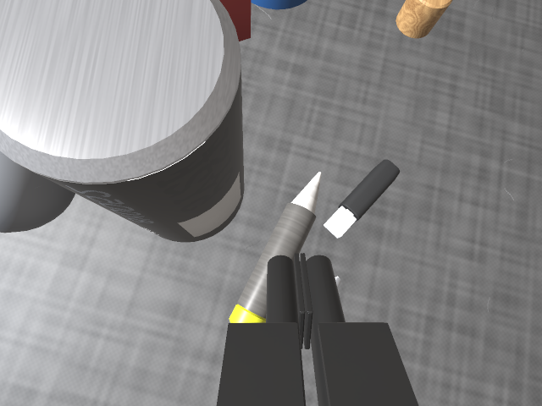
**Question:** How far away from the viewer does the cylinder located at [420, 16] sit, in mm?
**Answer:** around 214 mm

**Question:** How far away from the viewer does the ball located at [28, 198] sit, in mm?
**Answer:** around 142 mm

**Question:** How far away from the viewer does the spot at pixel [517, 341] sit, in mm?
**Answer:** around 186 mm

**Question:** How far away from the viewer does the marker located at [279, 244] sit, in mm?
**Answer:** around 170 mm

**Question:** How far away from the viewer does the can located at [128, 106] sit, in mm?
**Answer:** around 71 mm

